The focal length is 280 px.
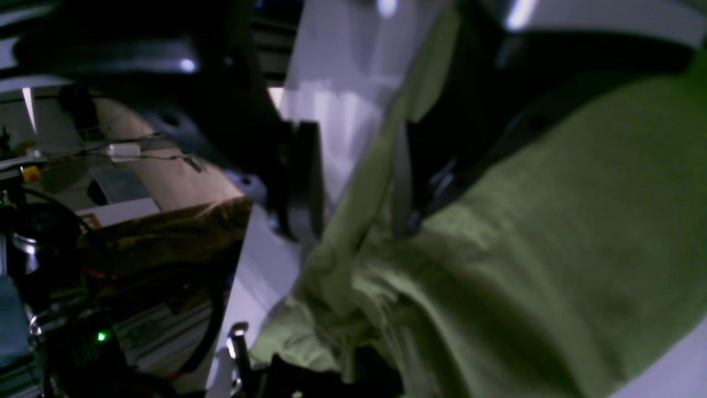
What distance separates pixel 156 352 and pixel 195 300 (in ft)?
0.454

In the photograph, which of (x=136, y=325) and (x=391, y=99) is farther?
(x=136, y=325)

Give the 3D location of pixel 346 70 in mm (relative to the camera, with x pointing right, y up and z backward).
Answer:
(-5, 89, -201)

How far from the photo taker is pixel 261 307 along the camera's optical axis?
1.228 ft

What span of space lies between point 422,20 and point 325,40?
0.075m

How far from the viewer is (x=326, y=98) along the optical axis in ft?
0.718

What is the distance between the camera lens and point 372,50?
18.4 cm

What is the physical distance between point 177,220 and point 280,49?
798mm

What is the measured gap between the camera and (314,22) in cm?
20.8

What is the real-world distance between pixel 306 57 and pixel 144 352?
0.838m

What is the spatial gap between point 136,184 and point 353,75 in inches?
115.28

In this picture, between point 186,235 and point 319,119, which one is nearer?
point 319,119

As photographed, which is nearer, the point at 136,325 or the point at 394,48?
the point at 394,48

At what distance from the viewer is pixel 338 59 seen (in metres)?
0.202

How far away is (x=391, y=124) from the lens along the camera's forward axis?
0.186 meters

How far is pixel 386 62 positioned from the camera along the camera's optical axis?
17.9cm

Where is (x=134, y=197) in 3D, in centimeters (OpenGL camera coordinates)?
(-178.2, 0.5, -242.1)

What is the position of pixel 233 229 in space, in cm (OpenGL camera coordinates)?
(-42.3, -11.2, -100.7)

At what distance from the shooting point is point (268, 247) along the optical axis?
0.333 m

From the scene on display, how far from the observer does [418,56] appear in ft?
0.542

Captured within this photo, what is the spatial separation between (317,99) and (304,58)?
3.1 cm
